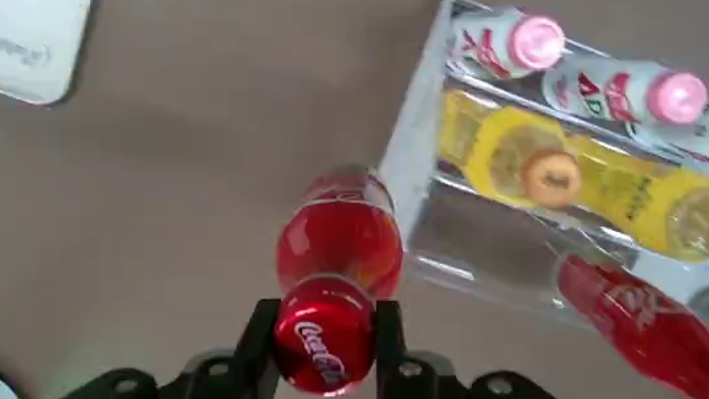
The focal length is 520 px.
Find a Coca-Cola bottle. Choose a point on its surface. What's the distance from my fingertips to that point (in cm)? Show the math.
Where the fingertips would meet: at (330, 326), depth ~ 15.6 cm
Coca-Cola bottle: at (338, 255), depth ~ 17.0 cm
Forward = object depth - fingertip depth = 17.0 - 15.6 = 1.4 cm
Right of the fingertips ~ 0.2 cm
Down from the fingertips ~ -1.9 cm
Straight-line distance = sqrt(forward**2 + right**2 + down**2) = sqrt(1.4**2 + 0.2**2 + (-1.9)**2) = 2.4 cm
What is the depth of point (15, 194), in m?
0.58
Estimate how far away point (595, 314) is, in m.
0.36
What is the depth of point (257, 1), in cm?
54.9
